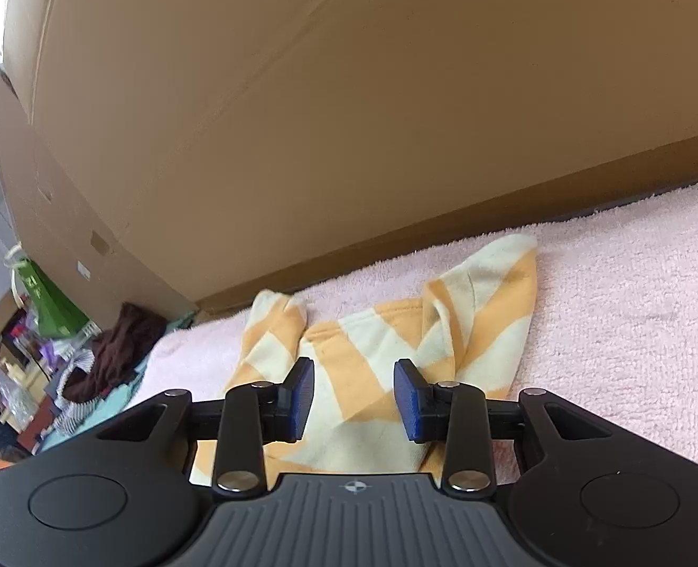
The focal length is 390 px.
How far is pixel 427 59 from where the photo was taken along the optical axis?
17.3cm

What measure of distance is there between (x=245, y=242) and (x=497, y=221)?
0.23 metres

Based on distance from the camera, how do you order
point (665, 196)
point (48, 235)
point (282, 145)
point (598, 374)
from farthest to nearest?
1. point (48, 235)
2. point (282, 145)
3. point (665, 196)
4. point (598, 374)

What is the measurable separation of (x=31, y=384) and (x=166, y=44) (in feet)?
5.64

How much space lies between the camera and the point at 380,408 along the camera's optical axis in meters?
0.16

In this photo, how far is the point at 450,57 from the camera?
0.551 ft

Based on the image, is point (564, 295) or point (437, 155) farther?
point (437, 155)

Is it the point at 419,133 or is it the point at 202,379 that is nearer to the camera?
the point at 419,133

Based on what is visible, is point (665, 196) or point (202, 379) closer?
point (665, 196)

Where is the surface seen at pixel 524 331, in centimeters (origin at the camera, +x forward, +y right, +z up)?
(14.6, 7.0, -1.9)

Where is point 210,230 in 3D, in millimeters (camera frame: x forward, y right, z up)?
(374, -139, 53)

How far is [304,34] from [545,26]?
0.13m

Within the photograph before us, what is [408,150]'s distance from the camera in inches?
8.73

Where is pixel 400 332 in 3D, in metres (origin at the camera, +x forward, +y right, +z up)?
(0.189, 0.025, -0.024)

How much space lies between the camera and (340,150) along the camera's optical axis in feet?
0.79

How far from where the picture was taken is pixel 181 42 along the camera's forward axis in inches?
8.48

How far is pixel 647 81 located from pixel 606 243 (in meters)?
0.09

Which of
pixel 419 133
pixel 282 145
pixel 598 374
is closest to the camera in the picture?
pixel 598 374

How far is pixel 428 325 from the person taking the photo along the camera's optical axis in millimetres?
176

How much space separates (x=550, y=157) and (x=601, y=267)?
7.3cm

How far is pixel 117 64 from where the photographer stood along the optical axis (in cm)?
25.1

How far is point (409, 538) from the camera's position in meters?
0.04

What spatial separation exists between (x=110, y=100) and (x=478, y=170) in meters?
0.32
